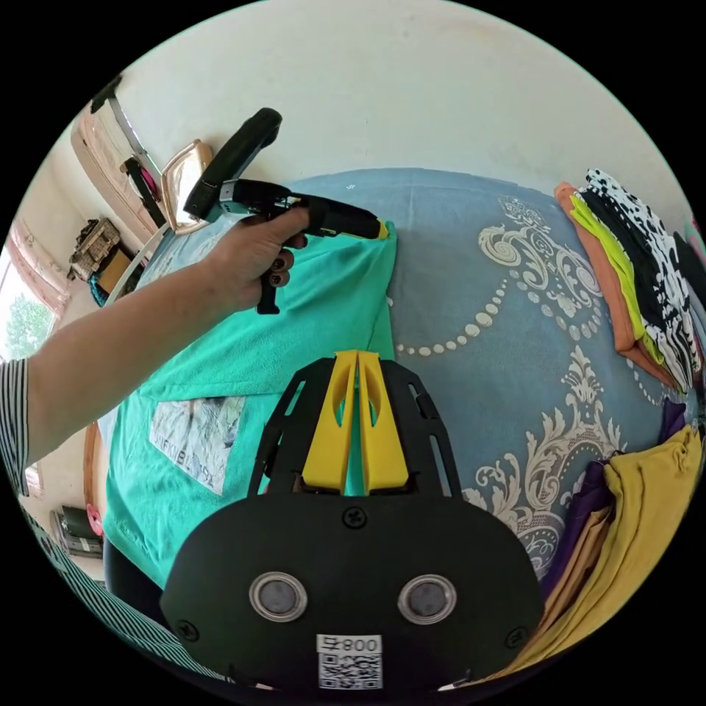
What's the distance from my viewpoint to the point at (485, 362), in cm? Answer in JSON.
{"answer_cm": 28}
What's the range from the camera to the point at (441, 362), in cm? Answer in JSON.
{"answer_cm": 30}
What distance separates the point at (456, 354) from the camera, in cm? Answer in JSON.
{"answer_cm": 30}
